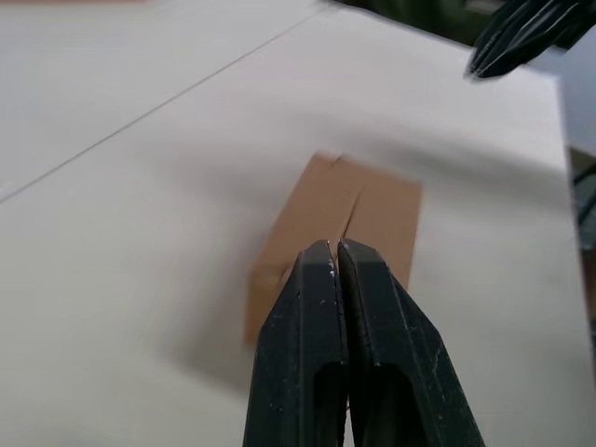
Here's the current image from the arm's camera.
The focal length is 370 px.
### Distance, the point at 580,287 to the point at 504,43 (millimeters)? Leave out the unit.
215

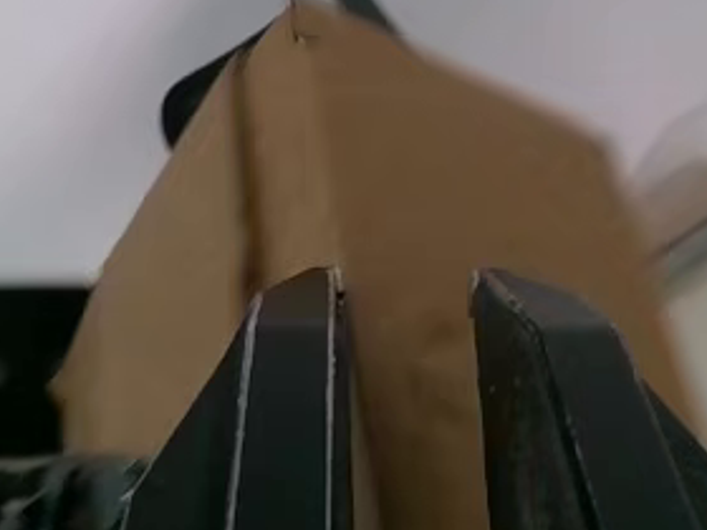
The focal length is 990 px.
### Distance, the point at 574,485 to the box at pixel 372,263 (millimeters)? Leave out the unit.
45

